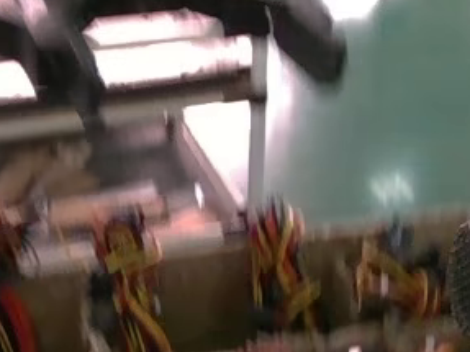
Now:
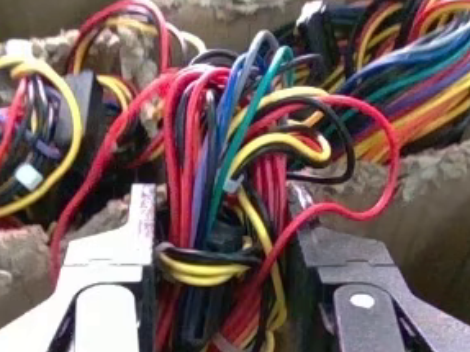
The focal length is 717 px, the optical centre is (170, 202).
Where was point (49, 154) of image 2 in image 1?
out of view
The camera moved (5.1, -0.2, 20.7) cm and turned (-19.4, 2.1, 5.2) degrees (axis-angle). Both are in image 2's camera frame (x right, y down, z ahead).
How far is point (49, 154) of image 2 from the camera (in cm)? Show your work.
In image 1: out of view, so can't triangulate
Depth by eye ≈ 17.9 cm
